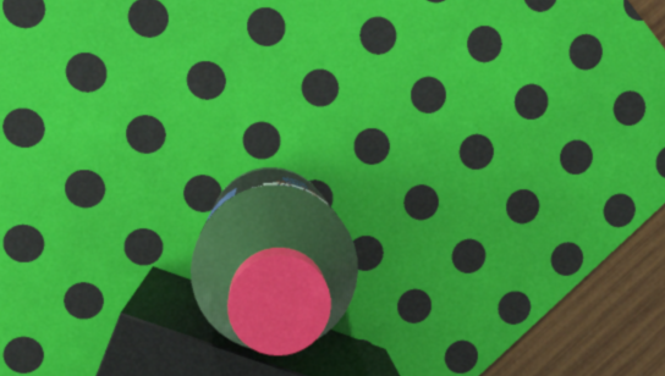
[request] Determine whether the bottle at x=279, y=275 is positioned at a distance of less than 40 centimetres from the camera.
a: No
b: Yes
[reply] b
[request] camera to the spot at x=606, y=147 distance pls
a: 39 centimetres
b: 9 centimetres
c: 19 centimetres
[reply] a
[request] From where this photo was taken, how far away is the spot at x=483, y=90?
a: 17 centimetres
b: 38 centimetres
[reply] b
[request] Please compute the straight-line distance between the spot at x=25, y=310 and the bottle at x=279, y=275.
a: 10 centimetres
b: 20 centimetres
[reply] b
[request] How far off is the spot at x=483, y=90 from the spot at x=146, y=194?
a: 45 centimetres
b: 18 centimetres
c: 28 centimetres
[reply] b
[request] What is the depth value of the spot at x=496, y=82?
a: 18 centimetres
b: 38 centimetres
[reply] b
